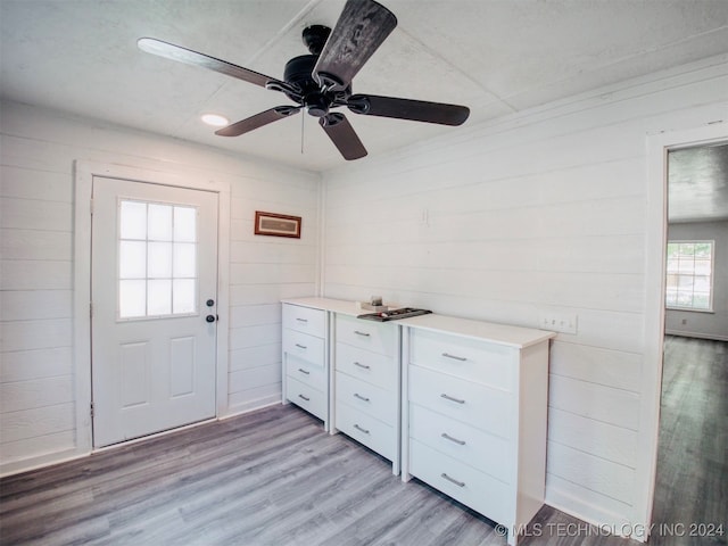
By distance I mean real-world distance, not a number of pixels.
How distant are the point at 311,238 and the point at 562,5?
278 cm

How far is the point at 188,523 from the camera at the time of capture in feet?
6.03

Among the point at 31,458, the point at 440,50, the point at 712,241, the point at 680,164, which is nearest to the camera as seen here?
the point at 440,50

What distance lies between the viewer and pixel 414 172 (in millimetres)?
2812

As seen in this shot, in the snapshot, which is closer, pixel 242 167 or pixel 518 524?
pixel 518 524

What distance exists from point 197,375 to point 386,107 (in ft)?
8.61

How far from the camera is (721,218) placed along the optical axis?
628 cm

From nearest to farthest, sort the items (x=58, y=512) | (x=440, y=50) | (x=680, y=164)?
(x=440, y=50) < (x=58, y=512) < (x=680, y=164)

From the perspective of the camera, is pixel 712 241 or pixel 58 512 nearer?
pixel 58 512

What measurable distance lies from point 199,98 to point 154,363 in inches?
77.9

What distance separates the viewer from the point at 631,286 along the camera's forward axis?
1.77 meters

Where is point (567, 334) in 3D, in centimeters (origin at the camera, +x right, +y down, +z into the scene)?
(116, 36, 199)

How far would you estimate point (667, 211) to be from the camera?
1711 mm

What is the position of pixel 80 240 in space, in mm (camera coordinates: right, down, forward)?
(-1943, -222, 2377)

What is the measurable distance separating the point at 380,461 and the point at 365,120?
2.37 meters

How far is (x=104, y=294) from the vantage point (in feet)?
8.16

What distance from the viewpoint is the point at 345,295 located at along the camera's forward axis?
11.3ft

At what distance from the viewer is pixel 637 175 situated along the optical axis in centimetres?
176

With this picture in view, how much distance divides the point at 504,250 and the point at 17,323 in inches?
124

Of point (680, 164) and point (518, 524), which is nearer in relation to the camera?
point (518, 524)

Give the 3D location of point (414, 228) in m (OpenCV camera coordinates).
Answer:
(0.41, -0.36, 2.81)

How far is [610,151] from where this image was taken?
1847 mm

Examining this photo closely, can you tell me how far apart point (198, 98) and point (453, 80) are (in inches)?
58.4
